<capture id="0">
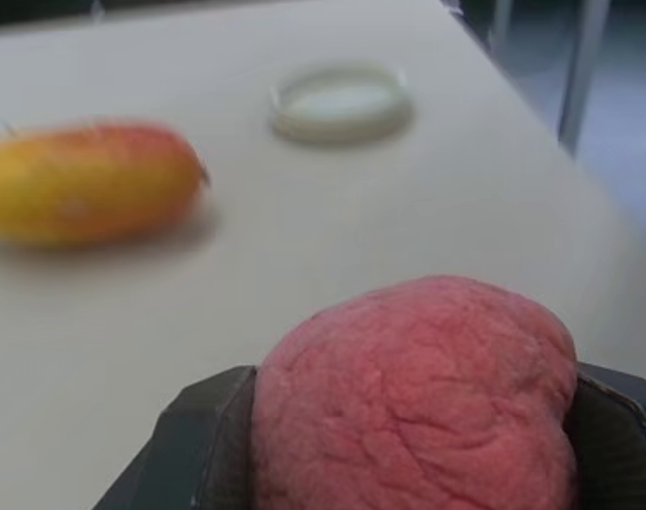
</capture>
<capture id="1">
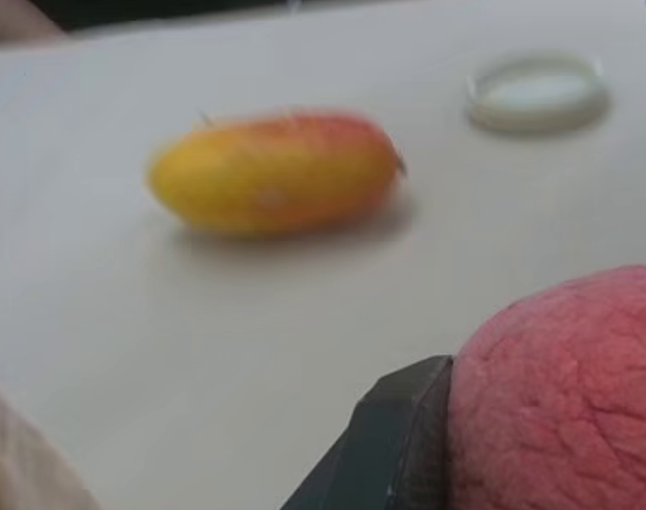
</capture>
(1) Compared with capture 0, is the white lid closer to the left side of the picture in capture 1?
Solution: no
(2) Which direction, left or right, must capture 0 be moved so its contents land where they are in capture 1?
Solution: right
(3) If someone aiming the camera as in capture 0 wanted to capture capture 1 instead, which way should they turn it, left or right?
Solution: left
